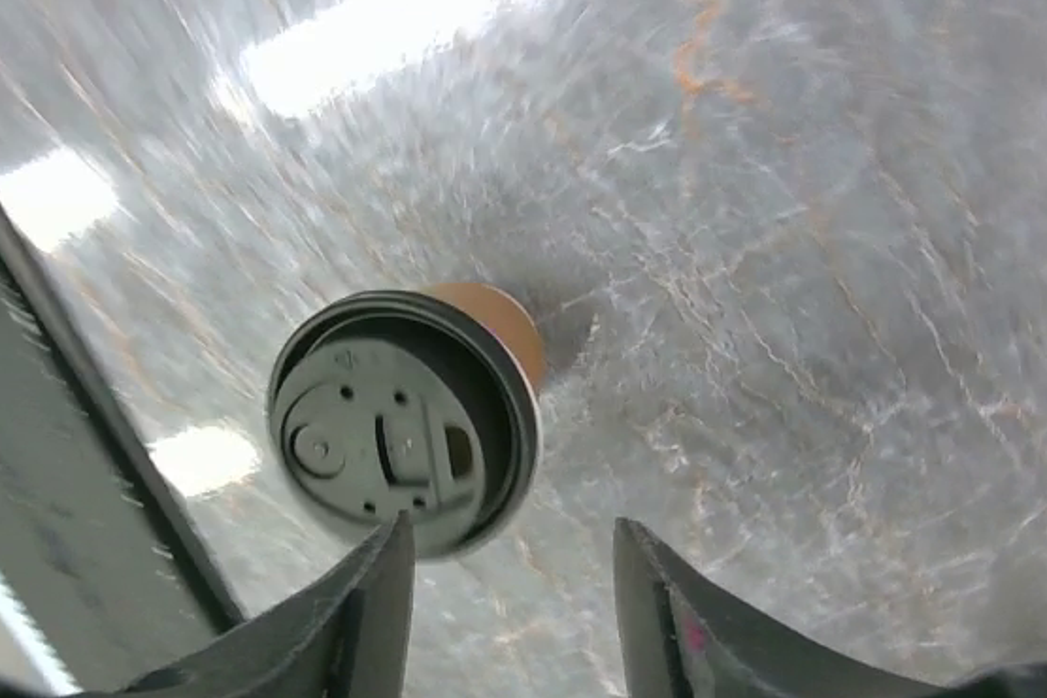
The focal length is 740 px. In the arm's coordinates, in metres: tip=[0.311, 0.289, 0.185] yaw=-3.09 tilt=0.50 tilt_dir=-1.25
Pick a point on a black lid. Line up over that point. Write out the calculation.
Black lid: at (402, 410)
Going straight down, the gripper lands at: (576, 330)
Offset right in the picture ~ -0.044 m
Offset up in the picture ~ 0.000 m
Picture right, in the arm's axes = (cos(yaw), sin(yaw)) = (cos(-3.09), sin(-3.09)) = (-0.999, -0.052)
Picture up, in the arm's axes = (-sin(yaw), cos(yaw)) = (0.052, -0.999)
Move = offset right * picture right + offset up * picture up = -0.044 * (-0.999, -0.052) + 0.000 * (0.052, -0.999) = (0.044, 0.002) m
Target = tip + move = (0.311, 0.289) + (0.044, 0.002) = (0.355, 0.291) m
Distance to move = sqrt(0.044**2 + 0.002**2) = 0.044 m
Lined up already (within 0.02 m)? 0.044 >= 0.02, so no
